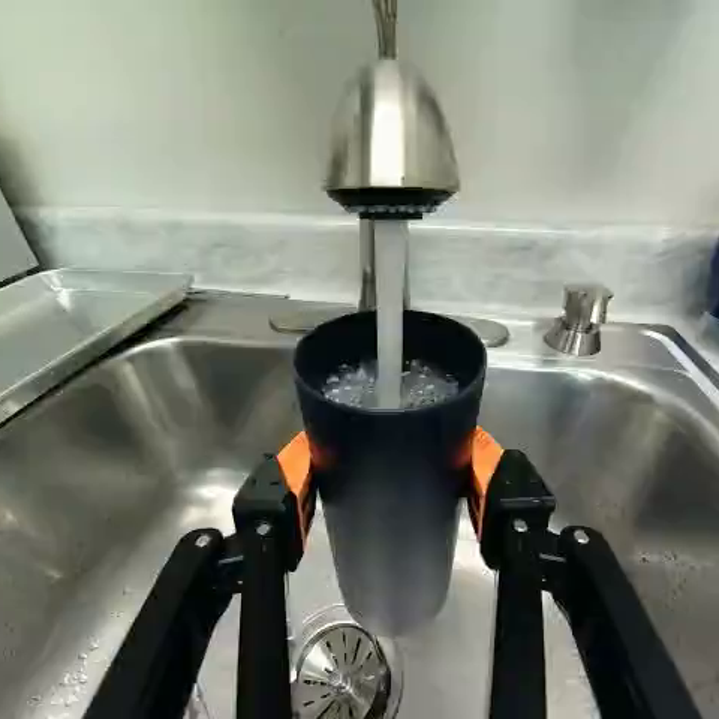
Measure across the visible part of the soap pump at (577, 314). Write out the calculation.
Physical size ≈ 6.6 cm
Edge pixels: (569, 355), (584, 285)
Size in pixels = √((584 - 569)² + (355 - 285)²) = 72 px
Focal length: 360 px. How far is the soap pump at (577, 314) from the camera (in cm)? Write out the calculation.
Depth = focal length × physical size / size in pixels = 360 × 6.6 / 72 = 33.0 cm
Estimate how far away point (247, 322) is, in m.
0.397
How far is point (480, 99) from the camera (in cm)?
34.4
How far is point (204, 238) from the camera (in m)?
0.445
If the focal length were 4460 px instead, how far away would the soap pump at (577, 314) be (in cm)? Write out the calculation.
Depth = focal length × physical size / size in pixels = 4460 × 6.6 / 72 = 408.8 cm
